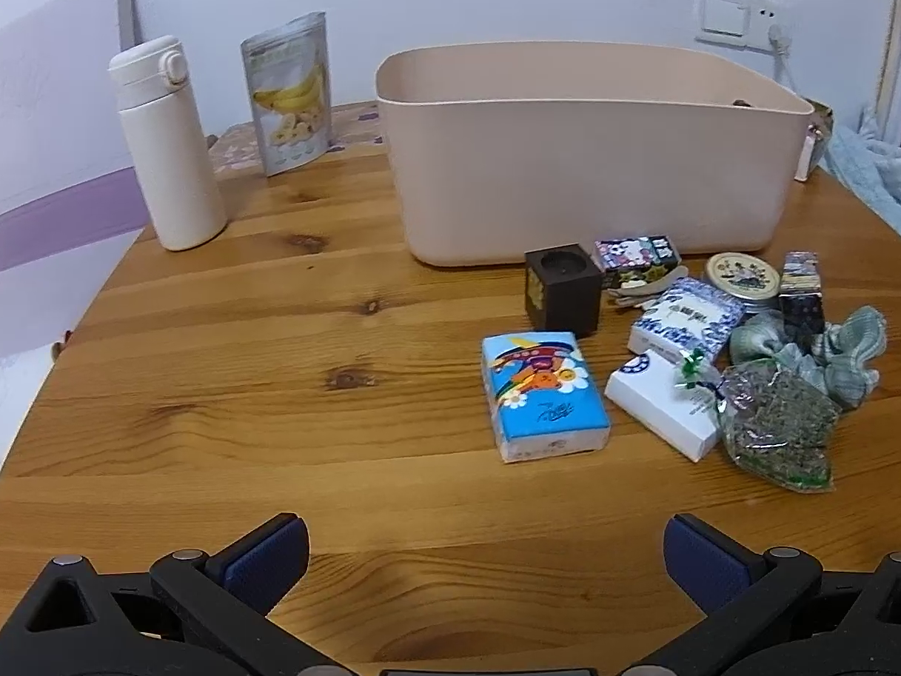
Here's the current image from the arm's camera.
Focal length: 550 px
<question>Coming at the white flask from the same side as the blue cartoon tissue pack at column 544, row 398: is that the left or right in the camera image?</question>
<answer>Right</answer>
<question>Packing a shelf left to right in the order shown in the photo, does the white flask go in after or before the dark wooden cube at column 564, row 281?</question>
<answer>Before</answer>
